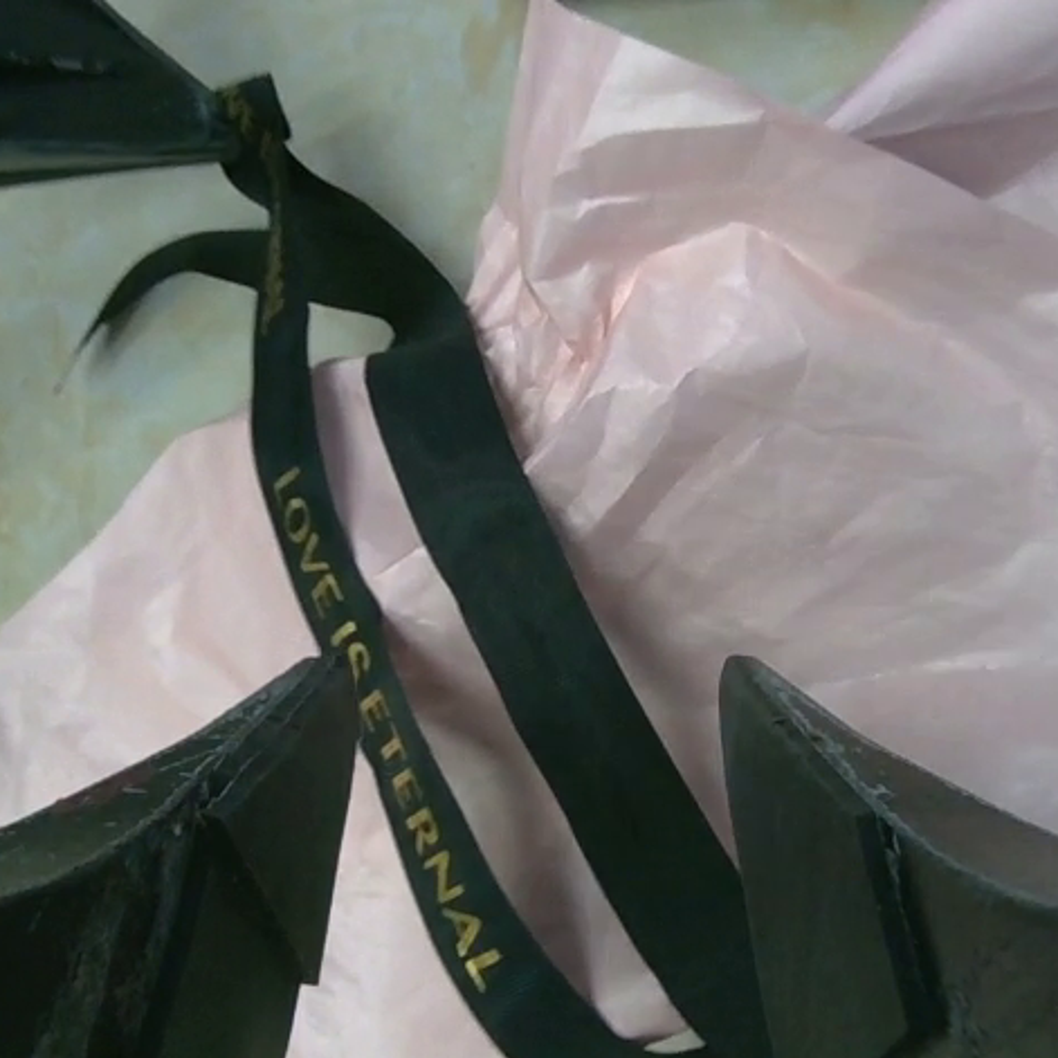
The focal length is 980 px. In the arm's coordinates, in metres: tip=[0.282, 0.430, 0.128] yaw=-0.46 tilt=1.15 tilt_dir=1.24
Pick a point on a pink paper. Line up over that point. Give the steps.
Pink paper: at (928, 470)
Going straight down, the gripper lands at: (572, 697)
Gap right in the picture ≈ 0.064 m
Gap up in the picture ≈ 0.038 m
Picture right, in the arm's axes = (cos(yaw), sin(yaw)) = (cos(-0.46), sin(-0.46)) = (0.896, -0.444)
Picture up, in the arm's axes = (-sin(yaw), cos(yaw)) = (0.444, 0.896)
Move = gap right × picture right + gap up × picture up = 0.064 × (0.896, -0.444) + 0.038 × (0.444, 0.896) = (0.074, 0.006) m
Goal = tip + move = (0.282, 0.430) + (0.074, 0.006) = (0.356, 0.436) m
Distance to move = √(0.074² + 0.006²) = 0.074 m
Lined up to begin with (within 0.02 m)? 0.074 ≥ 0.02, so no
